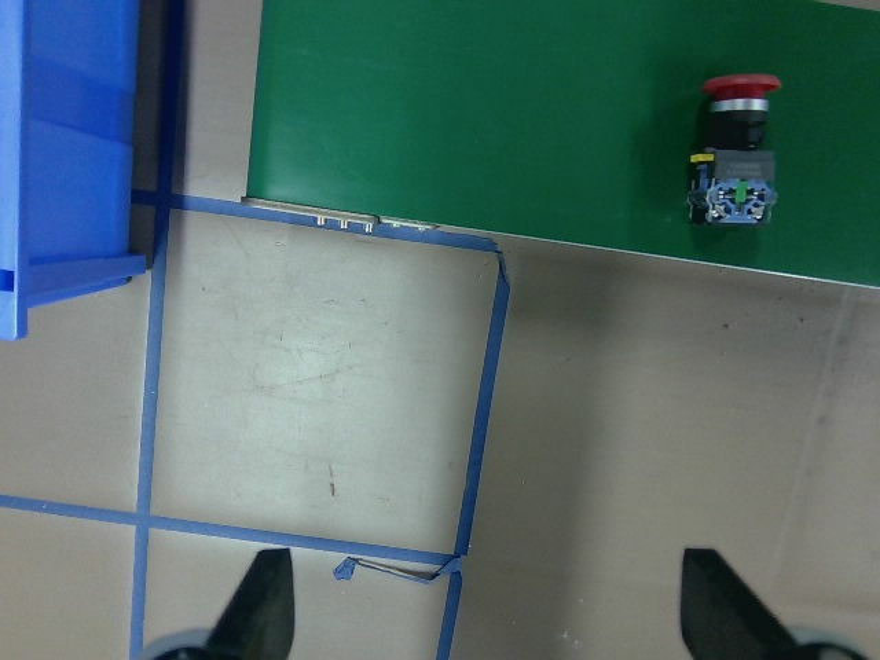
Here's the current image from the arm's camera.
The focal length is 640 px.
> How far is the blue bin at (69, 51) from the fingertips, broken down into sideways, up-down and forward-back? No need to be exact.
left 8 inches, up 7 inches and forward 8 inches
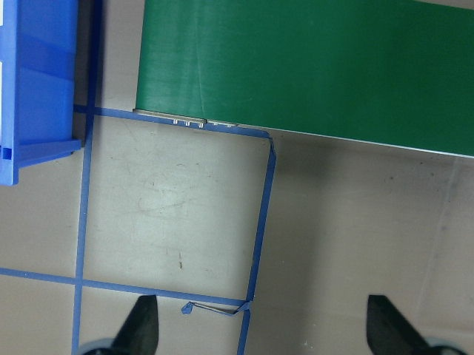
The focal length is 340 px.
> How far is the blue bin at (38, 29) from the fingertips, broken down into sideways, up-down and forward-back? No need to be exact.
left 8 inches, up 7 inches and forward 8 inches
